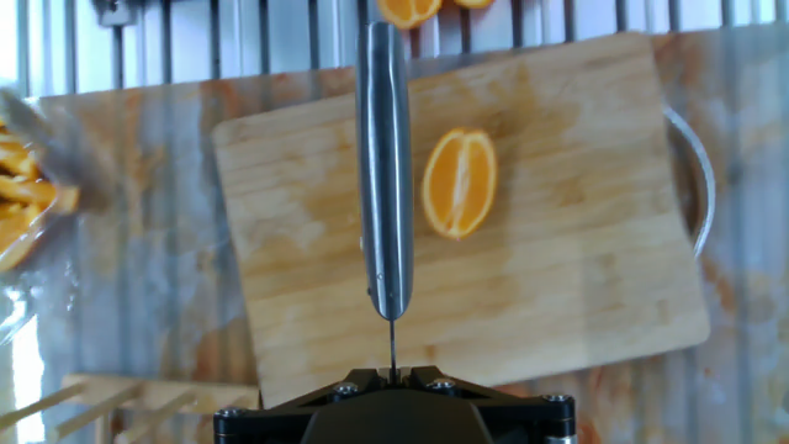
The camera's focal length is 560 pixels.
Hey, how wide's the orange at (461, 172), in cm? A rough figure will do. 5 cm.
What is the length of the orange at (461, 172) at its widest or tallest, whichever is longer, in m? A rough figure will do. 0.08 m.
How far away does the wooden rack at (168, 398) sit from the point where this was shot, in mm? 430 mm.
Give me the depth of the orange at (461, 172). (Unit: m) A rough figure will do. 0.39 m.
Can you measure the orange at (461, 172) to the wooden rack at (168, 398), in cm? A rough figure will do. 28 cm.
